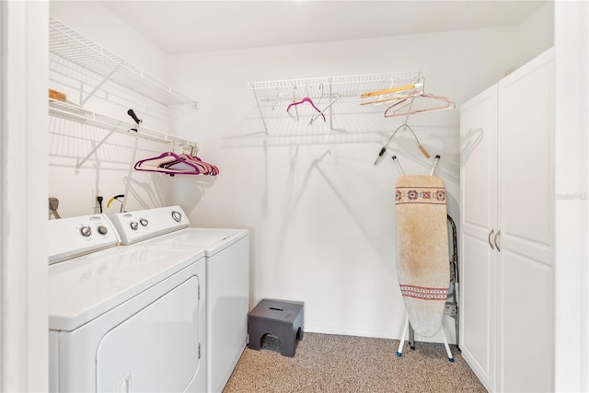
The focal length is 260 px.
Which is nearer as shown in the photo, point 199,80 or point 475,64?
point 475,64

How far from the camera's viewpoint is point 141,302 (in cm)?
98

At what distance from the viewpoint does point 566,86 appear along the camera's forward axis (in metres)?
0.47

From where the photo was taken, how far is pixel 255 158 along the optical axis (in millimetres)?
2305

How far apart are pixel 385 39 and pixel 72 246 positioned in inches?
99.8

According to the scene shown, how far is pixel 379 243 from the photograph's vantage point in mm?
2154

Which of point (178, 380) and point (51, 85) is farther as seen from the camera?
point (51, 85)

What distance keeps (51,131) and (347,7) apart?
198cm

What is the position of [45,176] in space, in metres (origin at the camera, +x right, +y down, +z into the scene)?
(-0.44, -0.04, 0.45)

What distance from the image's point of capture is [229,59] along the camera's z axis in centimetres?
234

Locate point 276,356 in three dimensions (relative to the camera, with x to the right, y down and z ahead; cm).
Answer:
(-13, 119, 193)

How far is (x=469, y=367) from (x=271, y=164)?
211 cm

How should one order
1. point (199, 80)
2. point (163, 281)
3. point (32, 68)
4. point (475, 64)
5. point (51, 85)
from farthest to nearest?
point (199, 80)
point (475, 64)
point (51, 85)
point (163, 281)
point (32, 68)

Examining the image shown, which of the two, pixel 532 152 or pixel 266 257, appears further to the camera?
pixel 266 257

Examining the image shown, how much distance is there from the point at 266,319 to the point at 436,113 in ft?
6.83

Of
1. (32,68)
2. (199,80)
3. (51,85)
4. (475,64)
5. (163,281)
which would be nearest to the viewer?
(32,68)

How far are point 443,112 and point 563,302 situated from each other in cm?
192

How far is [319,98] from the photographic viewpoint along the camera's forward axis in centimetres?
222

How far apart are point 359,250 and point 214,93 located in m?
1.90

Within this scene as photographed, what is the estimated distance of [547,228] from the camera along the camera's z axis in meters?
1.17

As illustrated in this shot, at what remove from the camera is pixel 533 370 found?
4.07ft

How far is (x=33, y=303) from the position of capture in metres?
0.42

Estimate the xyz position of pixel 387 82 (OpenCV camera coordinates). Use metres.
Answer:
(0.76, -0.93, 2.11)
